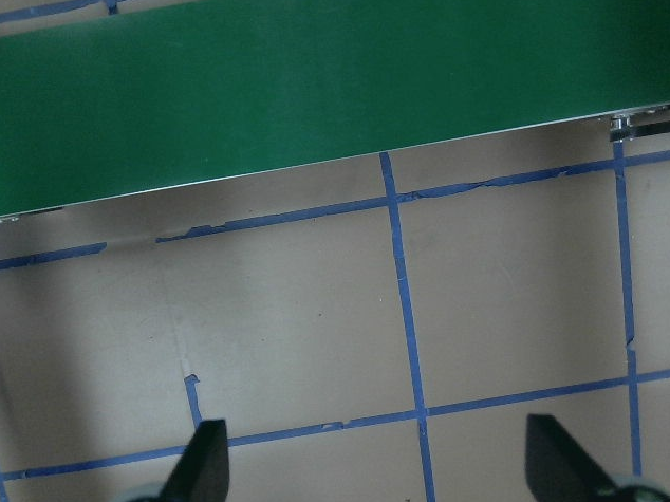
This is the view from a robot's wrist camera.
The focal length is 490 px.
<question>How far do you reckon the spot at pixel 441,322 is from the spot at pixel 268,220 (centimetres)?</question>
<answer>Roughly 21.9 centimetres in a straight line.</answer>
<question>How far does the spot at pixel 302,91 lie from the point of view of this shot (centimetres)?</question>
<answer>42.4 centimetres, roughly.</answer>
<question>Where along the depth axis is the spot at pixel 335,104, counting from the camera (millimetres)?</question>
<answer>Its depth is about 425 millimetres.</answer>
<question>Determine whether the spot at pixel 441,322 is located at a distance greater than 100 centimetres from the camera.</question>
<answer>No.</answer>
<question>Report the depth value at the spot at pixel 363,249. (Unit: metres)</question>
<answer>I'd say 0.525 metres.</answer>
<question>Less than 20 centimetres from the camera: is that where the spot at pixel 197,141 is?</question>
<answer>No.</answer>
